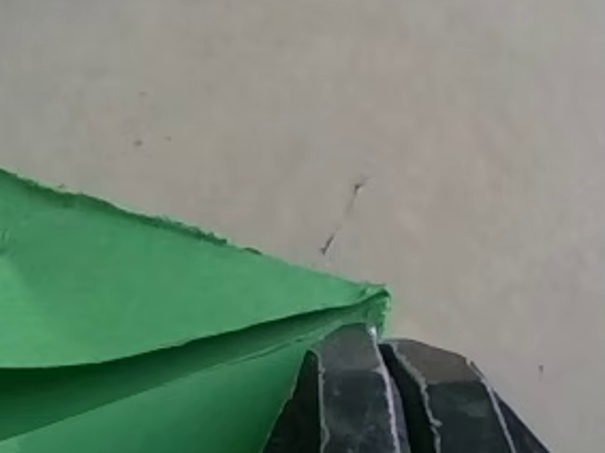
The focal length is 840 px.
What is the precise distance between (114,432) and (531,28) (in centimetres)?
9.1

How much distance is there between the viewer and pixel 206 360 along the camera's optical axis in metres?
0.10

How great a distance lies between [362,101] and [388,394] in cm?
6.4

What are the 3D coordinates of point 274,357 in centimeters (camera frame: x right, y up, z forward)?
(-0.3, -1.6, 10.4)

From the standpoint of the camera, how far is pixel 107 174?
12.5 centimetres

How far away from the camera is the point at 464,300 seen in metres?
0.11

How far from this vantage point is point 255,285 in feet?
0.36

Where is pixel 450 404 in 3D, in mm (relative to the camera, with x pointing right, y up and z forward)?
(13, -16, 75)

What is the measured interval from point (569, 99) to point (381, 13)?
1.35 inches

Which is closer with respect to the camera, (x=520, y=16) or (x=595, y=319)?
(x=595, y=319)

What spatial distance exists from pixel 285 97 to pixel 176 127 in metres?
0.02

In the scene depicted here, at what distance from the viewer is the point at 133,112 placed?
13.1cm

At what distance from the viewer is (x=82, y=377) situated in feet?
0.34

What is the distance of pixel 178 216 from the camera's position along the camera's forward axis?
0.12m

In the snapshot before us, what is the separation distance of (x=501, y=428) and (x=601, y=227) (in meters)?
0.05

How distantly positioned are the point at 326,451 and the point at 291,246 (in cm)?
5.2

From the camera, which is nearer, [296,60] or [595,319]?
[595,319]

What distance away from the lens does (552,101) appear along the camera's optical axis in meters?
0.13

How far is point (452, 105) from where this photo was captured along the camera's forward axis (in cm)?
12.9

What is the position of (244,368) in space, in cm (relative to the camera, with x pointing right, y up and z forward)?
(-0.7, -1.8, 10.3)
